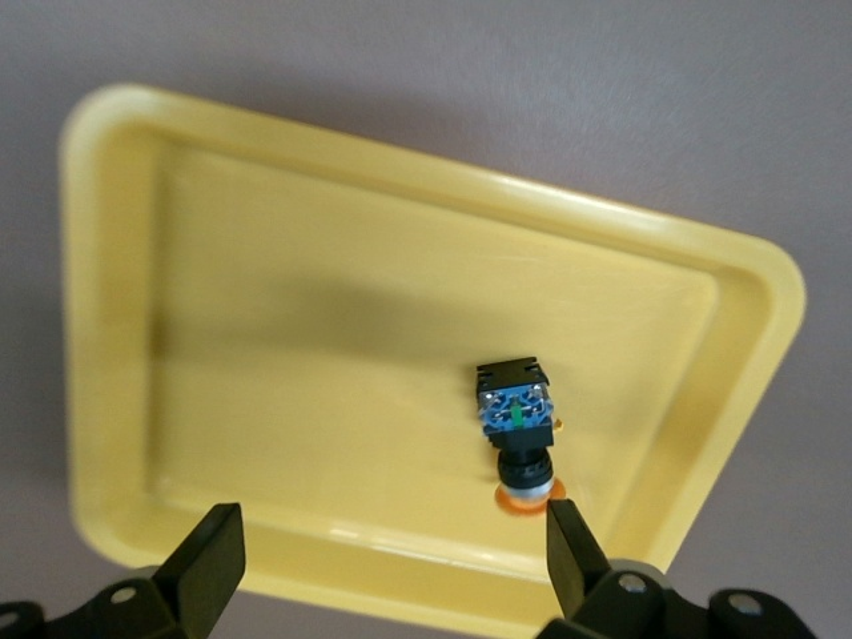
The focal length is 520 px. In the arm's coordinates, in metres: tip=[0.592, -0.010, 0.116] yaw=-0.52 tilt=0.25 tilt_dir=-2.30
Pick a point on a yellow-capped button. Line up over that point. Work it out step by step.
Yellow-capped button: pixel (518, 431)
Where the gripper would land: (417, 356)
Offset right in the picture ≈ 0.051 m
Offset up in the picture ≈ -0.028 m
Picture right, in the arm's axes = (cos(yaw), sin(yaw)) = (cos(-0.52), sin(-0.52)) = (0.868, -0.497)
Picture up, in the arm's axes = (-sin(yaw), cos(yaw)) = (0.497, 0.868)
Move = offset right * picture right + offset up * picture up = 0.051 * (0.868, -0.497) + (-0.028) * (0.497, 0.868) = (0.030, -0.050) m
New position = tip + move = (0.592, -0.010) + (0.030, -0.050) = (0.622, -0.060) m
Length of the move = sqrt(0.030^2 + (-0.050)^2) = 0.058 m
Lined up to begin with (within 0.02 m)? 0.058 >= 0.02, so no
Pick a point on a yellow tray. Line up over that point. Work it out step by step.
Yellow tray: pixel (333, 226)
Where the gripper would land: (417, 356)
Offset right in the picture ≈ -0.040 m
Offset up in the picture ≈ 0.069 m
Picture right, in the arm's axes = (cos(yaw), sin(yaw)) = (cos(-0.52), sin(-0.52)) = (0.868, -0.497)
Picture up, in the arm's axes = (-sin(yaw), cos(yaw)) = (0.497, 0.868)
Move = offset right * picture right + offset up * picture up = -0.040 * (0.868, -0.497) + 0.069 * (0.497, 0.868) = (0.000, 0.080) m
New position = tip + move = (0.592, -0.010) + (0.000, 0.080) = (0.592, 0.070) m
Length of the move = sqrt(0.000^2 + 0.080^2) = 0.080 m
Lined up to begin with (within 0.02 m)? 0.080 >= 0.02, so no
